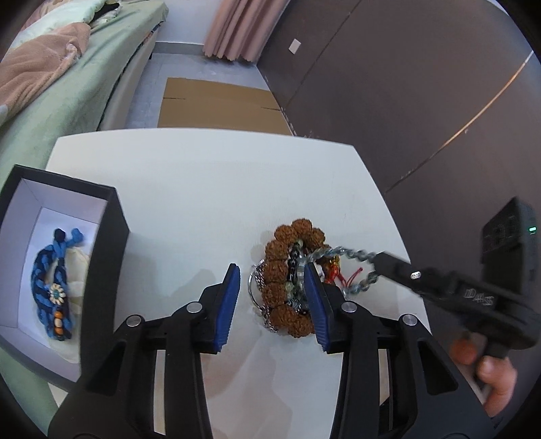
Identify the one closer to the camera: the point at (295, 114) or the point at (333, 123).
A) the point at (333, 123)
B) the point at (295, 114)
Answer:
A
Can you tell how far the point at (312, 184) is from the camera?
A) 0.520 m
B) 0.116 m
C) 1.098 m
D) 0.246 m
Answer:
D
Estimate the camera's range to the point at (315, 54).
A) 0.561 m
B) 1.791 m
C) 0.826 m
D) 1.216 m
Answer:
C
Can you tell me whether the point at (257, 76) or the point at (301, 214) is closer to the camera?
A) the point at (257, 76)
B) the point at (301, 214)
Answer:
B
What's the range from the camera to the point at (268, 69)?
A) 0.594 m
B) 1.225 m
Answer:
B
Find the real distance, not the image one, between the point at (315, 54) and the point at (301, 214).
A) 1.061 m
B) 0.291 m
C) 0.152 m
D) 0.555 m
Answer:
A
